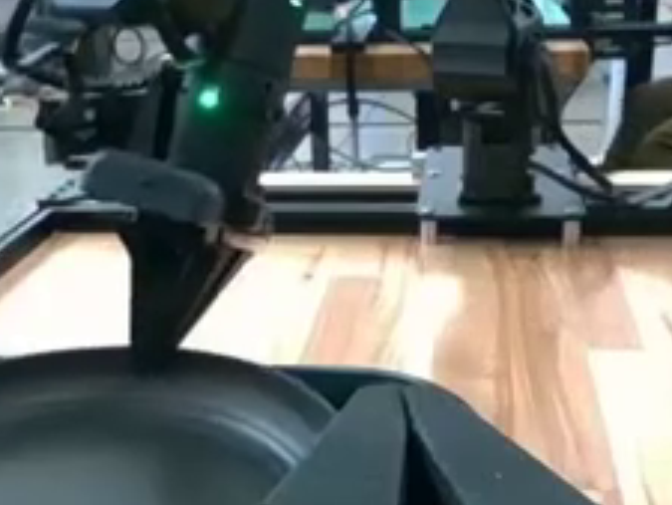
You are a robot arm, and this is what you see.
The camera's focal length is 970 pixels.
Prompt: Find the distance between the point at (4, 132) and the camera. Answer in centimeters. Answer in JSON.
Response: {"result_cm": 492.0}

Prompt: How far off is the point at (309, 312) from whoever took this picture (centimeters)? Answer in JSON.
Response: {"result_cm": 63.0}

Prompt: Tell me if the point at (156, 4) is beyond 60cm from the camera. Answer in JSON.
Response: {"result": false}

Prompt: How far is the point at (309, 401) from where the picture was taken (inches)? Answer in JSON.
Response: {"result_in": 17.7}

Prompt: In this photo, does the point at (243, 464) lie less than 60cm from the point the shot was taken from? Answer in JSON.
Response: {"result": true}

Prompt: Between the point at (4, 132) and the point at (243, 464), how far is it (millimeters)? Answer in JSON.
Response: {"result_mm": 4822}

